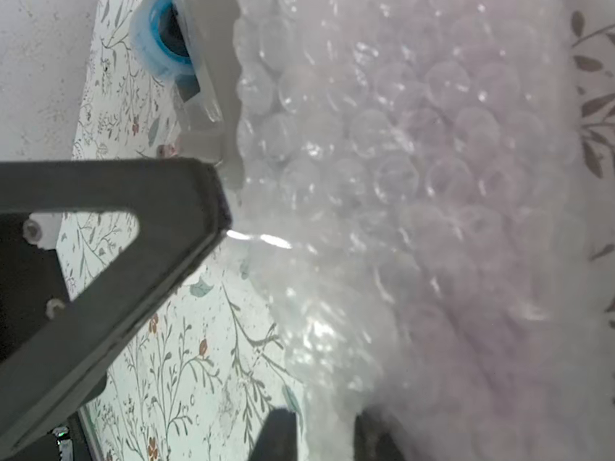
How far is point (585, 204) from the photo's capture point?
120mm

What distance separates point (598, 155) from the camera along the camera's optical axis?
0.392ft

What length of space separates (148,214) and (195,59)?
0.529ft

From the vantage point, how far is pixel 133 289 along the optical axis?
9.3cm

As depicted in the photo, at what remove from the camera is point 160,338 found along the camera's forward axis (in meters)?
0.348

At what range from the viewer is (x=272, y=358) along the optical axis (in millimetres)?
237

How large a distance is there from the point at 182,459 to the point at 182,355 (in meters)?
0.054

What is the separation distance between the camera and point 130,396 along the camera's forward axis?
1.278 feet

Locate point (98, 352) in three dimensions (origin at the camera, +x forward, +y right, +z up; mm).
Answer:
(98, -39, -21)

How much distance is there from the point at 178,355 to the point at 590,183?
0.867 ft

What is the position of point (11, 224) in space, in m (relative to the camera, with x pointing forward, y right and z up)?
(0.114, -0.067, 0.002)

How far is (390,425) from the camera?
0.327 ft

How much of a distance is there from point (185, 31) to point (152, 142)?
172 millimetres

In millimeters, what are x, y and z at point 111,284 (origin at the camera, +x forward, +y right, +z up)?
(92, -36, -9)

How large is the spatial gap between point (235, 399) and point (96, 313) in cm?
18.2

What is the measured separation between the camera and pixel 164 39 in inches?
9.24

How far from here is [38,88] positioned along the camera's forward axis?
2.083 feet
